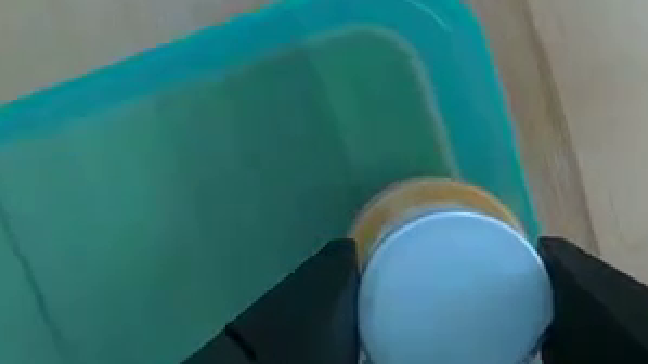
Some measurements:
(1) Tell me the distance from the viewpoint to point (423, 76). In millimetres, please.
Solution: approx. 185mm
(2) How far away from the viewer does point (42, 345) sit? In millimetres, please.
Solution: approx. 210mm
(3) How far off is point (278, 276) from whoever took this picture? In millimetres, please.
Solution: approx. 201mm
